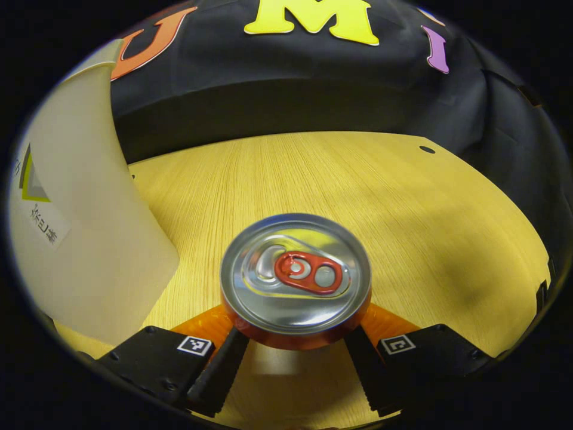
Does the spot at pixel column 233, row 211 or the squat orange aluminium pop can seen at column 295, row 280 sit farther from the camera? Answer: spot at pixel column 233, row 211
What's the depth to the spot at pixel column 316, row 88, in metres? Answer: 0.357
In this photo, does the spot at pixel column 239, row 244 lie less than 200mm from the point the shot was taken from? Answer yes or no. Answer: Yes.
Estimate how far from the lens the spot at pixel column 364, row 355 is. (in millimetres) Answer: 61
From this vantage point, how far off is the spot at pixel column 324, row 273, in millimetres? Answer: 82
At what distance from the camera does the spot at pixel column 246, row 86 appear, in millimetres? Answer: 325
